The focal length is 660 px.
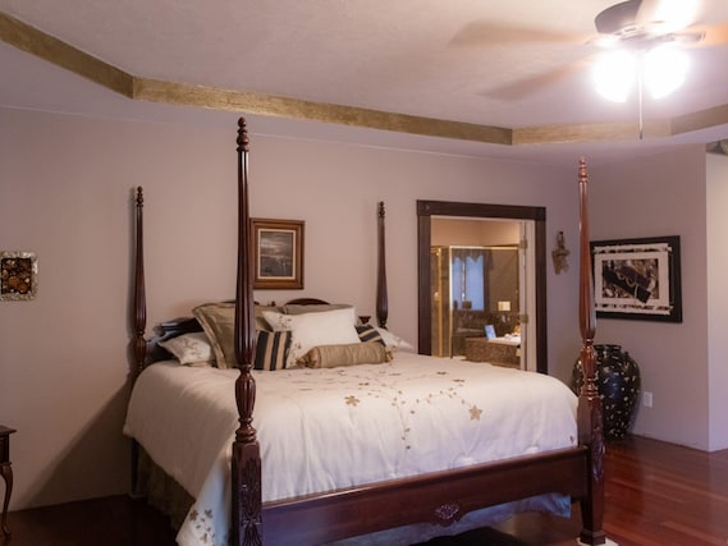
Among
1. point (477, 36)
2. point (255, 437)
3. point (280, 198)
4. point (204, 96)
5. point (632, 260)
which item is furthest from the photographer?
point (632, 260)

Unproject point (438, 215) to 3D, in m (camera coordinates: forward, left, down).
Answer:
(5.19, -0.59, -0.46)

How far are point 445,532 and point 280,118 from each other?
8.32 feet

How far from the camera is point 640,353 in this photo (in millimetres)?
5290

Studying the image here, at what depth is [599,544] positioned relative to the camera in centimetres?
312

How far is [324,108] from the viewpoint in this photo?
162 inches

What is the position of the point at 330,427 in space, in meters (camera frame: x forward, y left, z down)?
(2.54, 0.13, 0.60)

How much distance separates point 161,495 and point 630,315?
12.6 feet

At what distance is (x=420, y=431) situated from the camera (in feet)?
8.93

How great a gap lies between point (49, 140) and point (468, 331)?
5.20 meters

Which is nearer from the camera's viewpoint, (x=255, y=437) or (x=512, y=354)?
(x=255, y=437)

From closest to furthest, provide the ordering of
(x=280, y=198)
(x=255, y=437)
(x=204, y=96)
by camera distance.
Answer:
(x=255, y=437)
(x=204, y=96)
(x=280, y=198)

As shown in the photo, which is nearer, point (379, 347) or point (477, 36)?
point (477, 36)

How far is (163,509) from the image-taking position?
139 inches

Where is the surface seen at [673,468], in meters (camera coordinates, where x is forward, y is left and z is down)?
(4.38, -2.06, 1.30)

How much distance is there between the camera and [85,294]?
388 cm

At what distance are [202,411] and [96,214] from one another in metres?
1.74

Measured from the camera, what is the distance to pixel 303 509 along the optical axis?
2426mm

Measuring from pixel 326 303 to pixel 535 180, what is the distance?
7.46ft

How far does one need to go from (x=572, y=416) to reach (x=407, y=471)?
98cm

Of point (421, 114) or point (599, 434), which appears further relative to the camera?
point (421, 114)

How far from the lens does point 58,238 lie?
3.81 metres

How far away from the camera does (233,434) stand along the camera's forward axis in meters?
2.46
